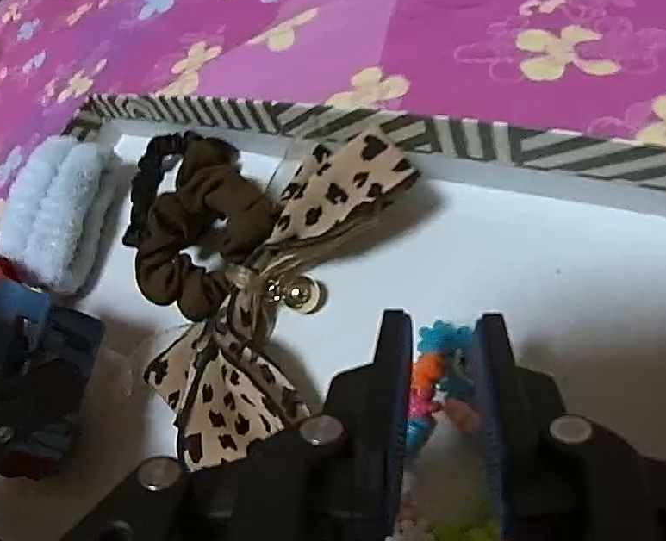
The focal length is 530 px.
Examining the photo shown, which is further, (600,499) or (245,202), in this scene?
(245,202)

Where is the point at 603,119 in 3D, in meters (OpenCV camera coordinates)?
(0.109, -0.060, 0.186)

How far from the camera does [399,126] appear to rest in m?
0.179

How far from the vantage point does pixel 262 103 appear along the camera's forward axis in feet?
0.679

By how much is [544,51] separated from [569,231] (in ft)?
0.333

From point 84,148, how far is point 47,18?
1.316 feet

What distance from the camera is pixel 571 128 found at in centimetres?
19.0

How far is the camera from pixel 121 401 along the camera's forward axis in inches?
8.30

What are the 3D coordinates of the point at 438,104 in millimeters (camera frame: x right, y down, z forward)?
(46, -74, 223)

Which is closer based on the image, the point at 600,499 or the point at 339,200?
the point at 600,499

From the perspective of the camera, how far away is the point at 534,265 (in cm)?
16.8

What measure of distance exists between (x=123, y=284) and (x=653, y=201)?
227 mm

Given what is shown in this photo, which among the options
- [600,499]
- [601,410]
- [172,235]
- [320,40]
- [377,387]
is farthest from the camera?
[320,40]

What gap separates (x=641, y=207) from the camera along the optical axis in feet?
0.509

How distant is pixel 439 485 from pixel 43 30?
59.5cm

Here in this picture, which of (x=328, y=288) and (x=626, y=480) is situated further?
(x=328, y=288)

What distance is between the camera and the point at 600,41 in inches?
8.06

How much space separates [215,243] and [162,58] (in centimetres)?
21.7

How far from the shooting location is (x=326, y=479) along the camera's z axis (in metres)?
0.075

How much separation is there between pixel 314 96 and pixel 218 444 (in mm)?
173

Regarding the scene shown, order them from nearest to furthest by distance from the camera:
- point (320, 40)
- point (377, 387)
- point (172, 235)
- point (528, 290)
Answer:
point (377, 387) → point (528, 290) → point (172, 235) → point (320, 40)

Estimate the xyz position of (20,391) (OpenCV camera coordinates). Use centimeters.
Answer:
(-10.6, 4.3, 15.1)

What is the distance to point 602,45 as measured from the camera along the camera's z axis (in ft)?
0.668
